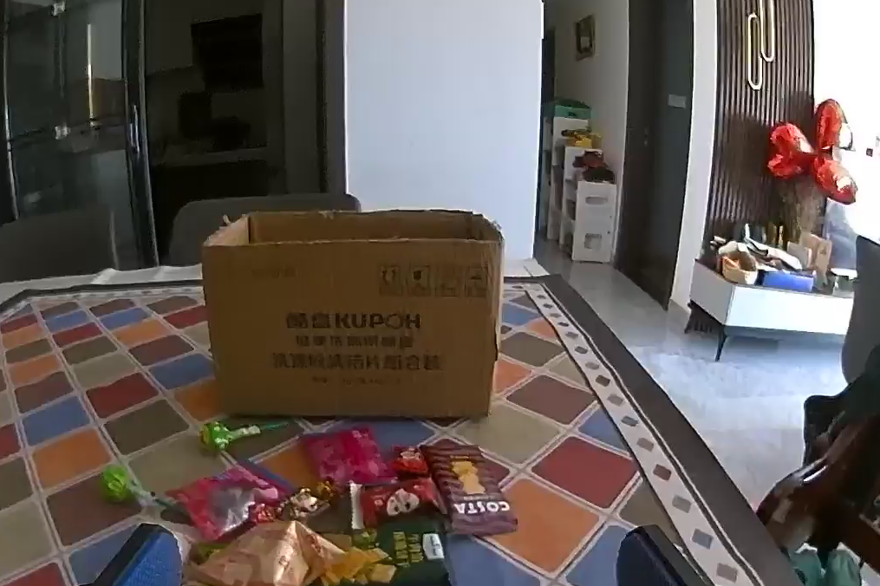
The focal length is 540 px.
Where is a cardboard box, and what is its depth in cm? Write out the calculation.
Position in the image: (352, 318)
Edges: (208, 315), (498, 315)
Span in pixels = 498 - 208 = 290 px
Actual span ~ 22.7 cm
Depth = focal length * actual span / span in pixels = 540 * 22.7 / 290 = 42.3 cm
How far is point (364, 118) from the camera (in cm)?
149.0
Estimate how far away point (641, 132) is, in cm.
316.0
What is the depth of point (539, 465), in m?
0.390
